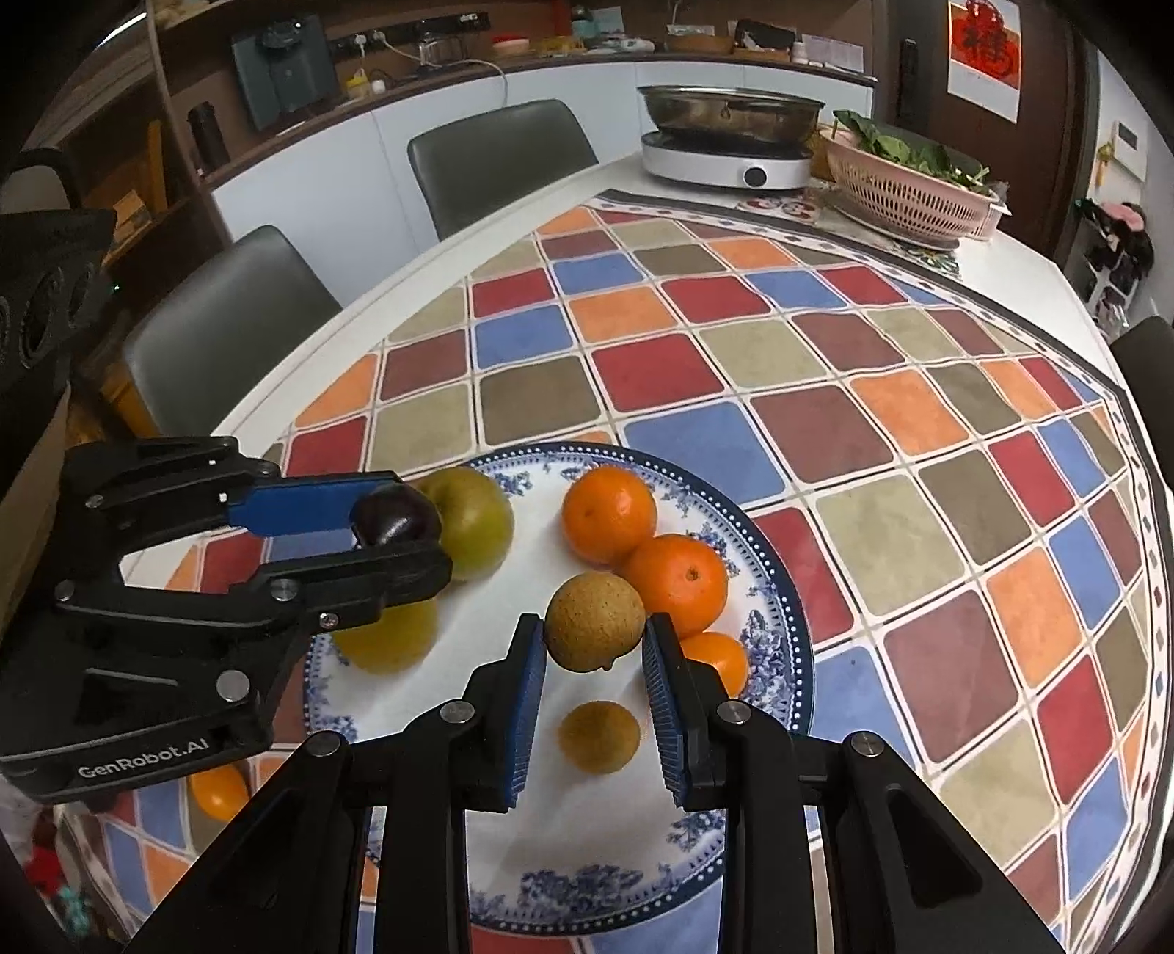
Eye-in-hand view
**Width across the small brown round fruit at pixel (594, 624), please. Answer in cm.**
About 2.8 cm.

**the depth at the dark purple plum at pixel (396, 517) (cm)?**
About 11.8 cm.

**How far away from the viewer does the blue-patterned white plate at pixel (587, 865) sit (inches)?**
About 4.9 in.

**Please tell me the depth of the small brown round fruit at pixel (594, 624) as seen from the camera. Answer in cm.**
About 10.7 cm.

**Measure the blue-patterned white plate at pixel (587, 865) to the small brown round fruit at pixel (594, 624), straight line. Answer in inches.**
About 4.0 in.

